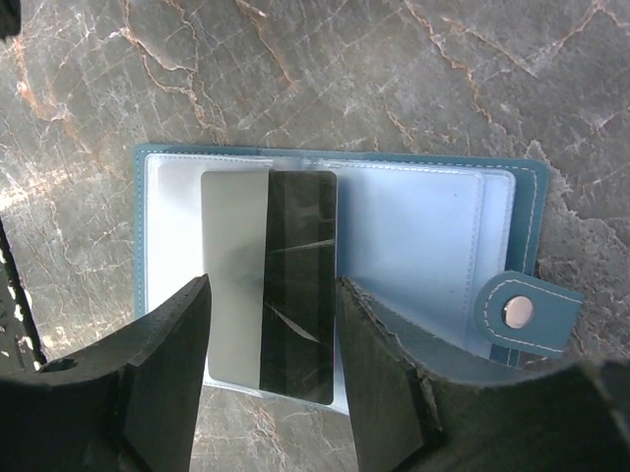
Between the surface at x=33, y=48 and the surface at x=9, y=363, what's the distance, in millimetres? Around 171 mm, point to point.
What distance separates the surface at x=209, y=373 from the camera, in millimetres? 171 mm, roughly.
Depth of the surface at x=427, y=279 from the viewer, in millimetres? Estimated at 149 mm.
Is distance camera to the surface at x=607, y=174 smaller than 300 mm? yes
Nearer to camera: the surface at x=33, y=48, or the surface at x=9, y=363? The nearer one is the surface at x=33, y=48.
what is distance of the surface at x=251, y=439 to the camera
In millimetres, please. The surface at x=251, y=439 sits about 192 mm away.
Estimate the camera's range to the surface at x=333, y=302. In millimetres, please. 154 mm or so.
